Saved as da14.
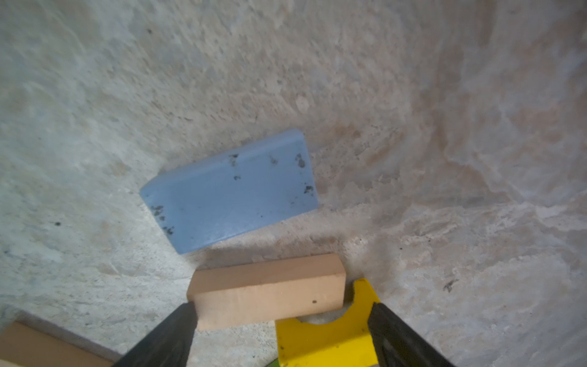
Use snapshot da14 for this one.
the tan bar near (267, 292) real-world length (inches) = 2.9
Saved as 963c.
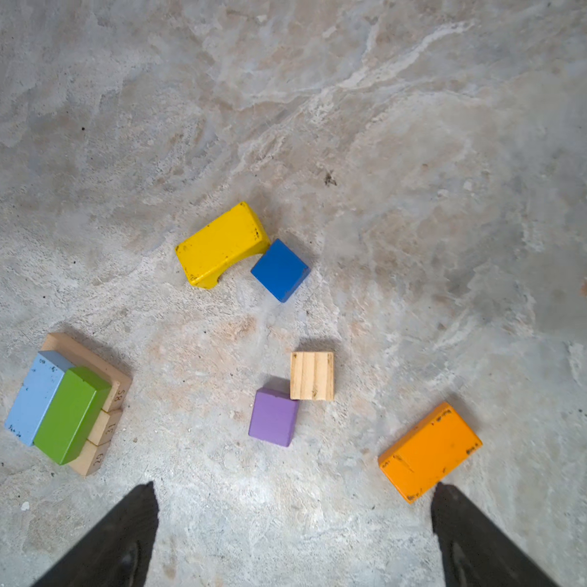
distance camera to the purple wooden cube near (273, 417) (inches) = 8.8
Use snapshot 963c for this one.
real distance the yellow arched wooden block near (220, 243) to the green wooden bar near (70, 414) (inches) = 6.2
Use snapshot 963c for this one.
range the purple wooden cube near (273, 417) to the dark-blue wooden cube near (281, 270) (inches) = 3.7
